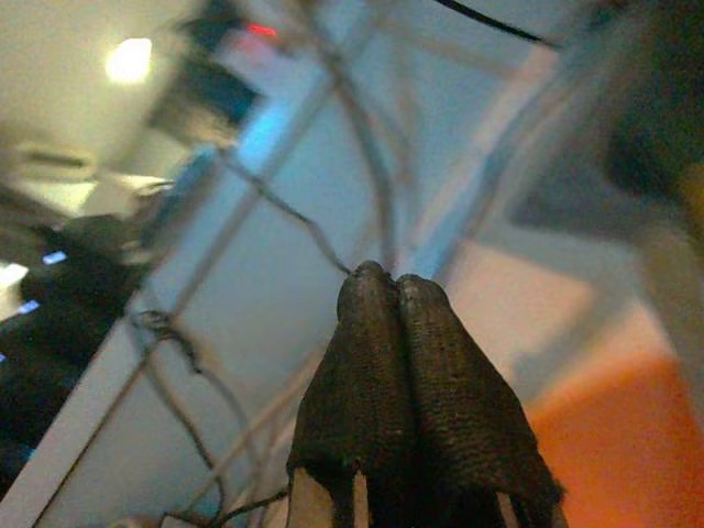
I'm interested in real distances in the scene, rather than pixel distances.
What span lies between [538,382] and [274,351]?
0.283 m

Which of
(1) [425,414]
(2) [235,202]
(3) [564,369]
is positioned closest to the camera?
(1) [425,414]

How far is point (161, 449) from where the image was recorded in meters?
0.479

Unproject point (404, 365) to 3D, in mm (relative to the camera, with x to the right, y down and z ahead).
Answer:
(7, 15, 70)

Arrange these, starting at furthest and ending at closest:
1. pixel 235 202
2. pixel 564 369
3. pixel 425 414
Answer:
pixel 235 202 > pixel 564 369 > pixel 425 414

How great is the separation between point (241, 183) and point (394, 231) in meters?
0.164

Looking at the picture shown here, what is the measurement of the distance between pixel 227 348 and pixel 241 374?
3.4 centimetres

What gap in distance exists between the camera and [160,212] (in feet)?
1.369

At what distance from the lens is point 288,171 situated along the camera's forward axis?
1.415 feet

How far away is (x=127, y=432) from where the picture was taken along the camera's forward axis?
0.469m

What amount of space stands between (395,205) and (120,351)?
1.005 ft

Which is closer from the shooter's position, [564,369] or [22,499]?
[564,369]

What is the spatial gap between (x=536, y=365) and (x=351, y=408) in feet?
0.849

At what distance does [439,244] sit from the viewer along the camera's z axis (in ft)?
1.548

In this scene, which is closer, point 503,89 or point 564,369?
point 564,369

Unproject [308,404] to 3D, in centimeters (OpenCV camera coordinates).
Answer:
(-0.7, 2.1, 6.7)

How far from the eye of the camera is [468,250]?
1.457 ft

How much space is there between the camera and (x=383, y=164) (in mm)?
453

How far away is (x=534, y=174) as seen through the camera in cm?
41.6

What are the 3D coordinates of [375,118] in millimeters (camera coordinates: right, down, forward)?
(19, -147, 440)

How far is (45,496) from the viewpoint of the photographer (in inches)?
17.84

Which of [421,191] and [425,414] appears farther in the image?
[421,191]

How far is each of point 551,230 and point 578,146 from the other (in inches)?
3.60
